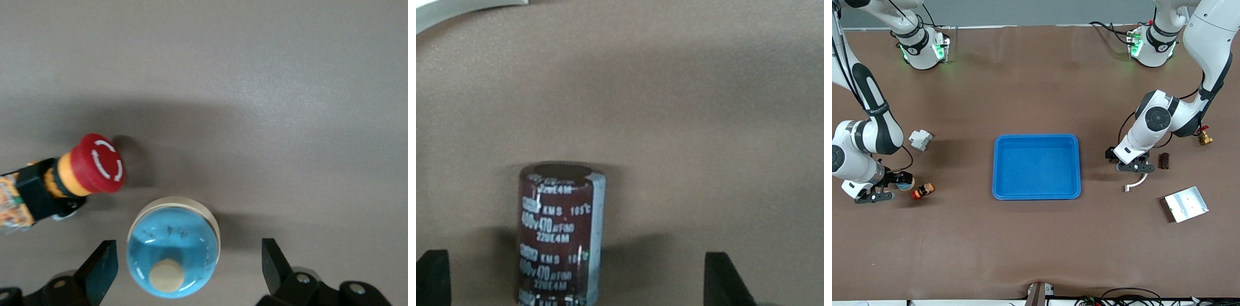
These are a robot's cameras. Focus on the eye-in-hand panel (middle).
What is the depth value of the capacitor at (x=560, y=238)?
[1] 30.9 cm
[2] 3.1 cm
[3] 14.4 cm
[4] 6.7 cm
[3] 14.4 cm
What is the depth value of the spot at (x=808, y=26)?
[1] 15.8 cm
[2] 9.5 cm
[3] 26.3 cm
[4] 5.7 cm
[1] 15.8 cm
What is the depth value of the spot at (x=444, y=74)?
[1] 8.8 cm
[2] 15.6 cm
[2] 15.6 cm
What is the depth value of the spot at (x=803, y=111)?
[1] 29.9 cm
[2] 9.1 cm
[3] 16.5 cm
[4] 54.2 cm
[3] 16.5 cm
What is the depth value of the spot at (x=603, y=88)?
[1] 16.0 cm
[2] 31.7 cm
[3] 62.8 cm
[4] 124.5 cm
[1] 16.0 cm
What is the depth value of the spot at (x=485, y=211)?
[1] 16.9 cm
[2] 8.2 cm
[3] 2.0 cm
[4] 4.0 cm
[1] 16.9 cm
